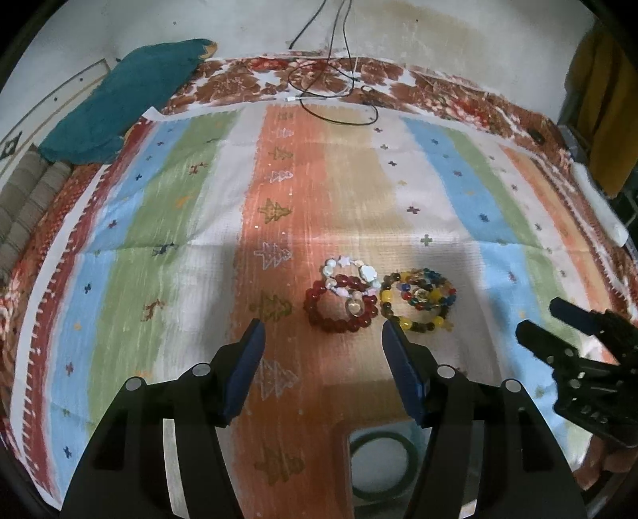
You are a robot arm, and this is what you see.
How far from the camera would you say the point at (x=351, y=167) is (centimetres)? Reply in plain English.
The point at (x=351, y=167) appears at a camera distance of 36.6 centimetres.
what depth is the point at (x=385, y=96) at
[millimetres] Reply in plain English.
Seen from the camera, the point at (x=385, y=96) lies at a depth of 562 millimetres.
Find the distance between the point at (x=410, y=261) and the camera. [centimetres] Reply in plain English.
The point at (x=410, y=261) lies at roughly 28.0 centimetres from the camera.
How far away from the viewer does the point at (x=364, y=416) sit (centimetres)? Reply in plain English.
In camera coordinates, the point at (x=364, y=416) has a depth of 18.7 centimetres.
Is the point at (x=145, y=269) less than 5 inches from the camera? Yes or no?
No
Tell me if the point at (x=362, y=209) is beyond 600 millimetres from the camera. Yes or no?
No
